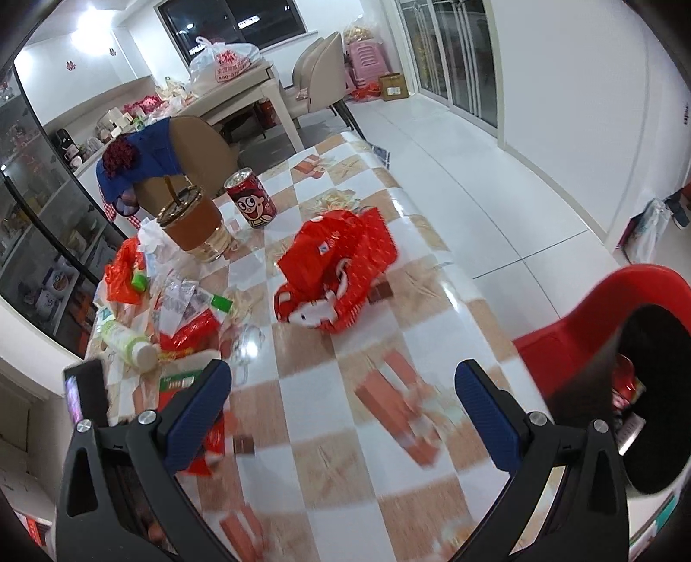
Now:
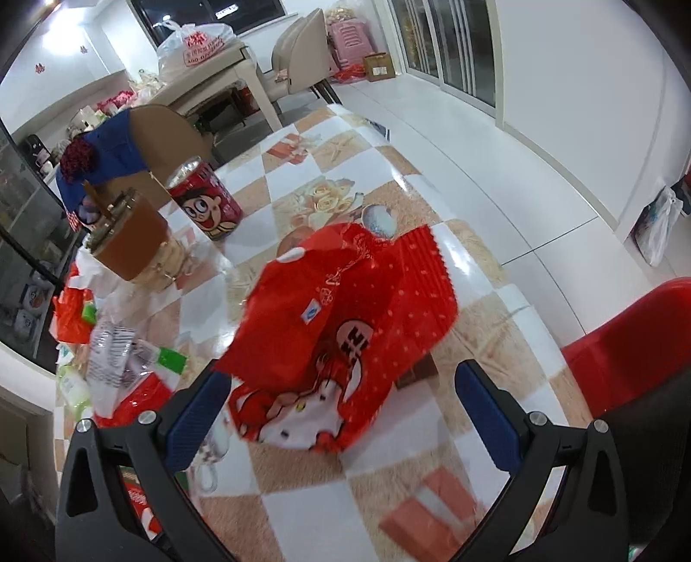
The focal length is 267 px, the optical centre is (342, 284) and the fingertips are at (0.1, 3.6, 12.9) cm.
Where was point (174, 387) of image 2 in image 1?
[222, 320]
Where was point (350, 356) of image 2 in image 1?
[341, 277]
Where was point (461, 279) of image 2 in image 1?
[412, 246]
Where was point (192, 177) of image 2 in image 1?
[245, 181]
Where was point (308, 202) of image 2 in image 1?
[324, 204]
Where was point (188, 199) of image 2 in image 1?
[242, 197]
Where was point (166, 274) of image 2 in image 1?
[216, 250]
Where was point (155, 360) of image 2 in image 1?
[209, 302]
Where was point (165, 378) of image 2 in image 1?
[216, 314]
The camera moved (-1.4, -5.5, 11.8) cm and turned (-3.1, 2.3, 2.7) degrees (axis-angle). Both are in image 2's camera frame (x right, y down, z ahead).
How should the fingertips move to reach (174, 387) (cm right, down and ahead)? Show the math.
Match in image 1: (222, 320)
Lens distortion: too large to triangulate
Estimated depth ~ 18.9 cm
Right of the camera ~ -14.8 cm
Down from the camera ~ 9.1 cm
From the fingertips = (right, down, depth) - fingertips = (-14.8, 9.1, 18.9) - (0.1, 3.6, 12.9) = (-14.9, 5.5, 6.0) cm
Between the fingers? no
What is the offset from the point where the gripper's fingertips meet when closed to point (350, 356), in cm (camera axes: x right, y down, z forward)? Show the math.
Match in image 1: (341, 277)
Lens distortion: small
Without the rotation = (341, 277) rotated by (3.1, -2.3, -2.7) degrees = (330, 263)
Disparity in y = 263 - 356 = -93 px
Pixels from centre = 263 - 284 = -21 px
Depth = (focal length * move down - pixels from centre * move ahead) / disparity = (267 * (-5.5) - (-21) * 11.8) / (-93) = (-1468.5 - (-247.8)) / (-93) = -1220.7 / (-93) = 13.1 cm
Right of the camera = (x - centre x) * depth / focal length = (350 - 342) * 13.1 / 267 = 0.4 cm
Down from the camera = (y - centre y) * depth / focal length = (356 - 284) * 13.1 / 267 = 3.5 cm
From the fingertips = (right, down, depth) - fingertips = (0.4, 3.5, 13.1) - (0.1, 3.6, 12.9) = (0.3, -0.1, 0.2) cm
Between the fingers? yes
